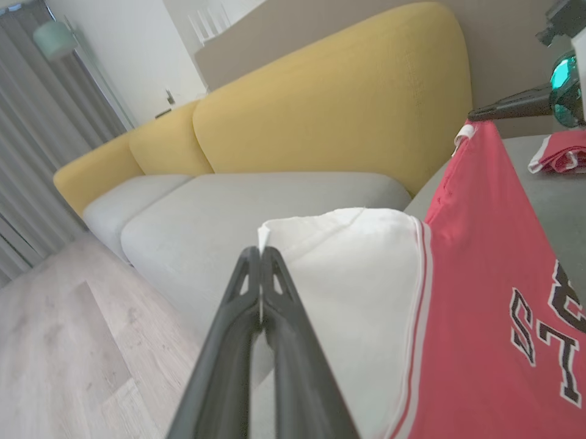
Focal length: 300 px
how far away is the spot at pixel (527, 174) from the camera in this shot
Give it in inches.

20.9 inches.

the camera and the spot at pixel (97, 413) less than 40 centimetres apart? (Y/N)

N

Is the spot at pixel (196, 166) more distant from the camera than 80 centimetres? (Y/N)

Y

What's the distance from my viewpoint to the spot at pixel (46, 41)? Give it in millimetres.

About 2130 millimetres from the camera.

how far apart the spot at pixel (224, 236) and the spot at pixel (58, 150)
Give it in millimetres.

Around 2902 millimetres.

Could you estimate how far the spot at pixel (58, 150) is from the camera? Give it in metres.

2.645 metres, roughly.

